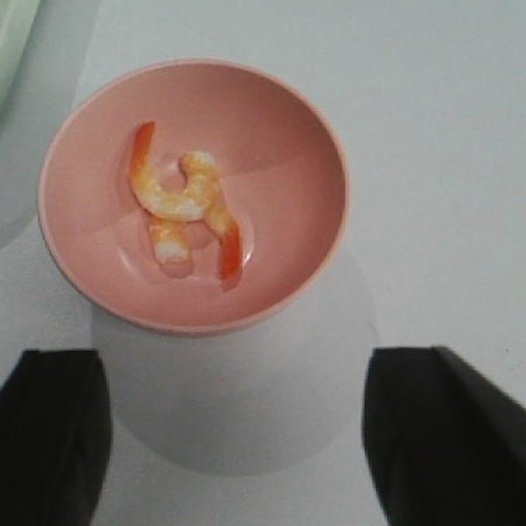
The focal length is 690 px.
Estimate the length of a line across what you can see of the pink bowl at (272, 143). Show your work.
Actual size ≈ 13.1 cm
Edge pixels: (39, 197), (348, 197)
Apparent size = 348 - 39 = 309 px
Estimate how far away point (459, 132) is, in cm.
38.1
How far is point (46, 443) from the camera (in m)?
0.090
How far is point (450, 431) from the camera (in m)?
0.093
